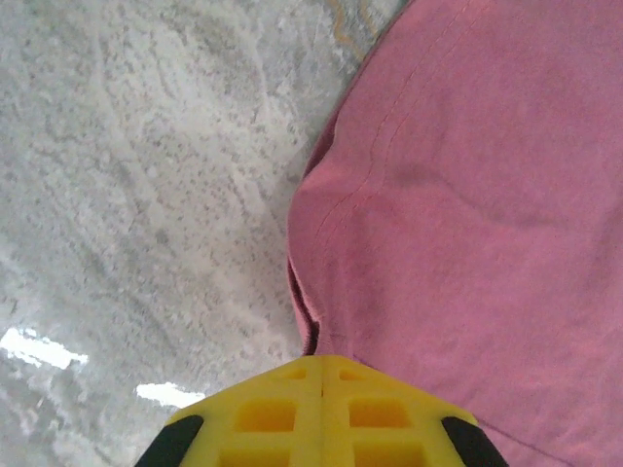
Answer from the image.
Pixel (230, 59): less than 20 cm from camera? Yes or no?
Yes.
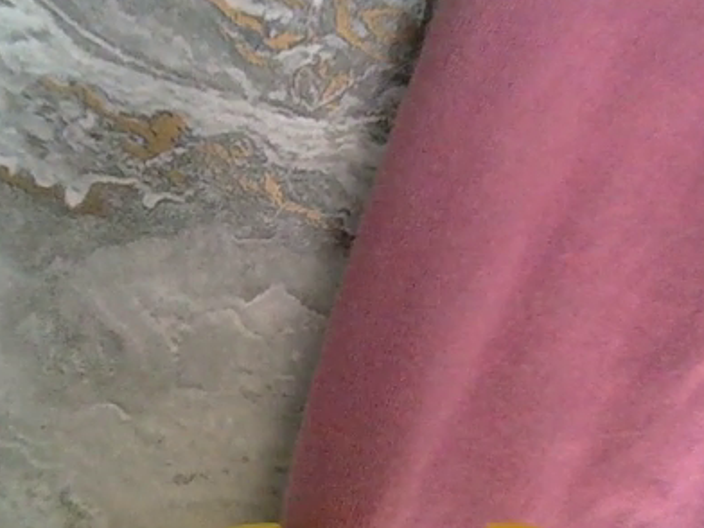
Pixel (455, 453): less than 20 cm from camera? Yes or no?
Yes.
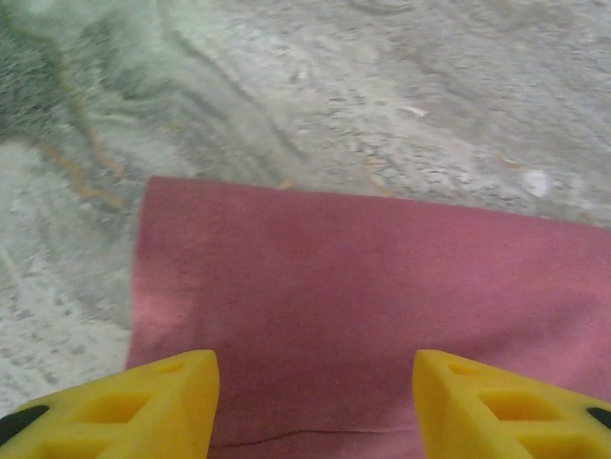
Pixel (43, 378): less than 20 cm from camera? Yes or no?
Yes.
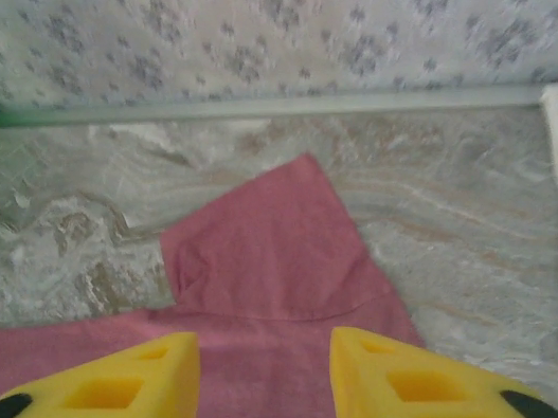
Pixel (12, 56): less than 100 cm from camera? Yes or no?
Yes.
